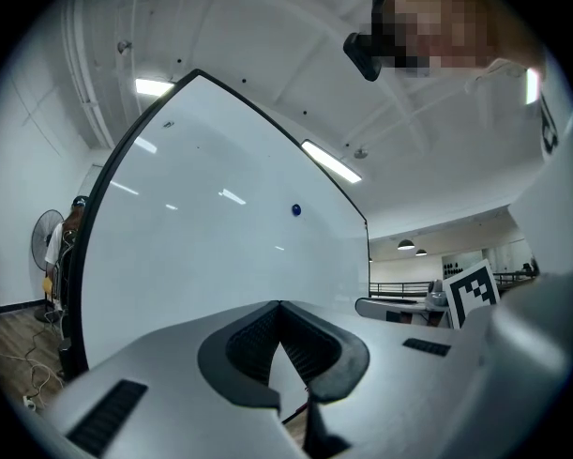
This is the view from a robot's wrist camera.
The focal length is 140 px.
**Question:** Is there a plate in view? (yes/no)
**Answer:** no

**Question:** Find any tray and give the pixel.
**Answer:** not in view

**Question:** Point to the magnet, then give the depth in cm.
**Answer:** (295,211), 35.0 cm

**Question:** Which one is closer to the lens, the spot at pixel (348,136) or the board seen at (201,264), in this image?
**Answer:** the board seen at (201,264)

